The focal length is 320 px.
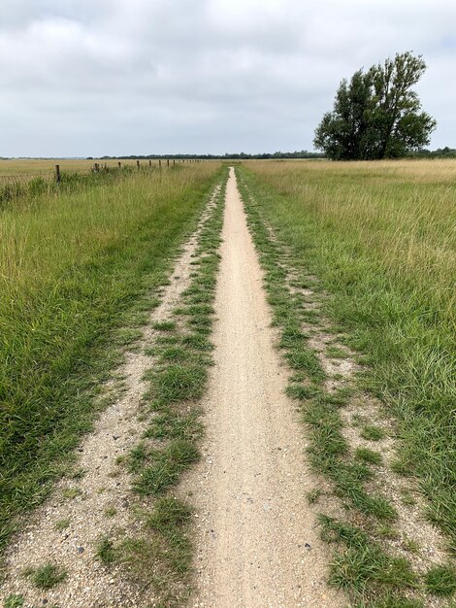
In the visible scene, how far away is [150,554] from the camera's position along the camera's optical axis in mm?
1786

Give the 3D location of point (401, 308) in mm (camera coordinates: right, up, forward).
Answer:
(2294, -58, 4305)

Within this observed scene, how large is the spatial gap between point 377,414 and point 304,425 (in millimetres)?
679

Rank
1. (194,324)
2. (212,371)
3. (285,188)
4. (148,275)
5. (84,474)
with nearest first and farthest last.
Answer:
(84,474)
(212,371)
(194,324)
(148,275)
(285,188)

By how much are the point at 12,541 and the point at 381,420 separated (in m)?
2.72

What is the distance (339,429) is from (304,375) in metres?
0.74

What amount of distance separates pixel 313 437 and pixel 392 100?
52.5 meters

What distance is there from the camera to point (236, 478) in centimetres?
227

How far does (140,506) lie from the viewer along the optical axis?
6.74 ft

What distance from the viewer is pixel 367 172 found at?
24.6m

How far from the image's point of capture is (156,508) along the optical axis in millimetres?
2033

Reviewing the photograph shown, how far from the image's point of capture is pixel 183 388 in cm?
313

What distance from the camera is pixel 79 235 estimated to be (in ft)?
21.9

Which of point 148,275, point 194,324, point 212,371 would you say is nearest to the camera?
point 212,371

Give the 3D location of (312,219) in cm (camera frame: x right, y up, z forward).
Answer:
(248, 245, 948)

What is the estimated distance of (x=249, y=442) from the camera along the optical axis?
8.38 feet

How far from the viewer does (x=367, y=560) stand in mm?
1748

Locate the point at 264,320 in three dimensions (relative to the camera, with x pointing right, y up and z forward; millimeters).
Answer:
(502, -221, 4480)

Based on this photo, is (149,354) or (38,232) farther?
(38,232)

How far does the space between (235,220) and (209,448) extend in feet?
31.1

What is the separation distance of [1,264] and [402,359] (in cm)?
539

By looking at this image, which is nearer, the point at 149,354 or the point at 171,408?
the point at 171,408

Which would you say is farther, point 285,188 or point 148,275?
point 285,188
